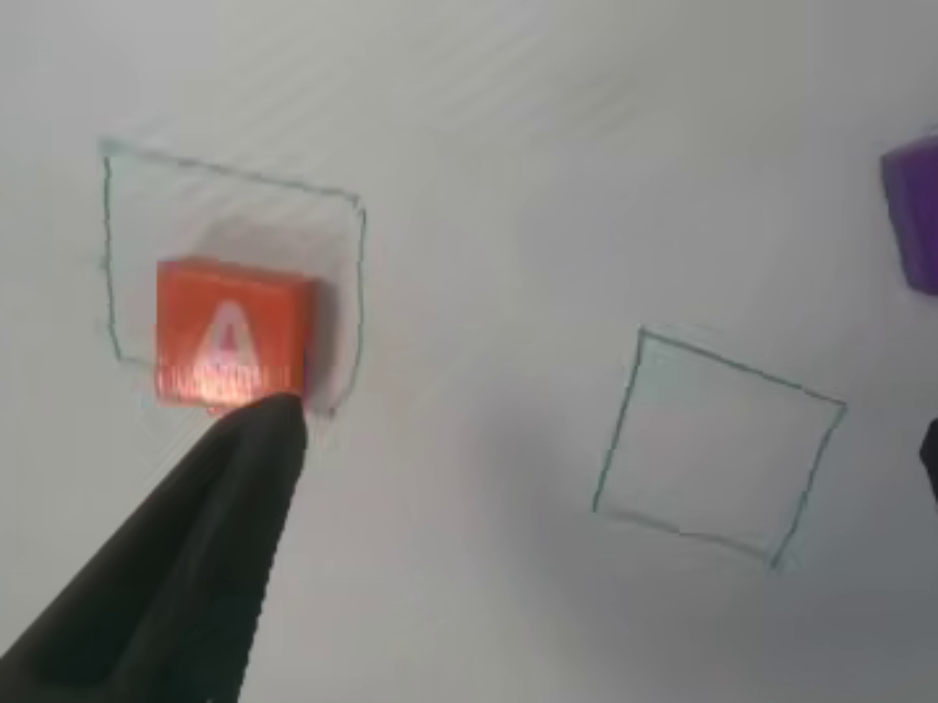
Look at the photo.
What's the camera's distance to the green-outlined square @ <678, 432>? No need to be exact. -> 0.20 m.
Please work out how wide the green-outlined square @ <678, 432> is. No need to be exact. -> 0.05 m.
